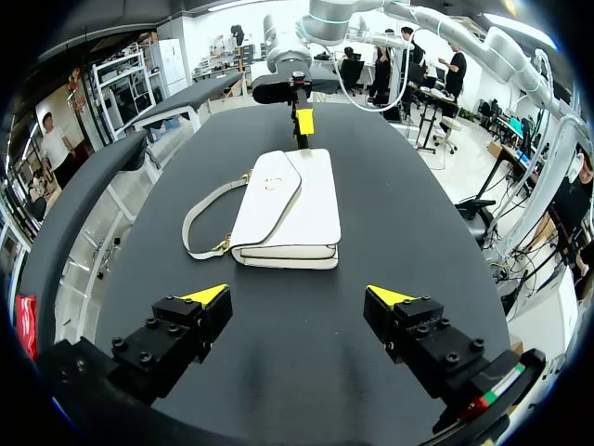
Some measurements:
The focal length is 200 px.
Which object lies further away from the lens, the point at (269, 349) or the point at (244, 294)? The point at (244, 294) is further away.
What is the distance between the camera and the point at (220, 372)? Estimated at 167 mm.
The point at (236, 179) and the point at (244, 294): distance? Somewhere around 244 mm.
Which is nearest the camera out of the point at (236, 179) and the point at (302, 237)? The point at (302, 237) is nearer the lens.
distance camera the point at (238, 134) It's 547 mm away.
From the camera, how far is the point at (164, 317)? Close to 66 mm.
